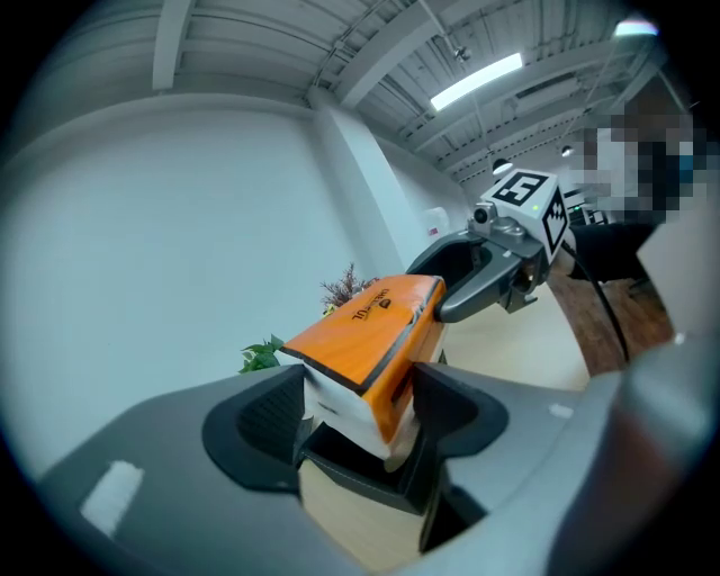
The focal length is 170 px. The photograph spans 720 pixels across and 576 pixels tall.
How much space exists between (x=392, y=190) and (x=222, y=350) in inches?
62.65

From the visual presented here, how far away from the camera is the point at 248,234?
79.1 cm

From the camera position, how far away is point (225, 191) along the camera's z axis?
718mm

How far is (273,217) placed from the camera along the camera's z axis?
0.900 m

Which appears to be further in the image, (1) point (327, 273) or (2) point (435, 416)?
(1) point (327, 273)

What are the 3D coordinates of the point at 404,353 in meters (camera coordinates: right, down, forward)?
(0.026, 0.040, 0.093)

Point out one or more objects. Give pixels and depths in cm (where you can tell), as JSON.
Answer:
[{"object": "tissue pack", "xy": [365, 332], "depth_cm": 10.0}, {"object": "container", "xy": [372, 474]}]

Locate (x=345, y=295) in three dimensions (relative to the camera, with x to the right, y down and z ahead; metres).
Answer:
(-0.058, 0.039, 0.672)

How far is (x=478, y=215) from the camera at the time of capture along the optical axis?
0.550 ft

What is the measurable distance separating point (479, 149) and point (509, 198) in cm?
514.1

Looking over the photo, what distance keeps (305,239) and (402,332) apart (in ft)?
3.421

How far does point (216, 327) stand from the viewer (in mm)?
630

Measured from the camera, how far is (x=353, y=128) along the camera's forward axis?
4.016 ft

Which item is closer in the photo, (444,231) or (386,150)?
(444,231)

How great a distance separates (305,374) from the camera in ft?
0.288

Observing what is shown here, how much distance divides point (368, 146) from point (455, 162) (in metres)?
3.847

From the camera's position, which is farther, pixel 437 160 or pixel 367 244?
pixel 437 160

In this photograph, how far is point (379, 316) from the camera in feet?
0.347
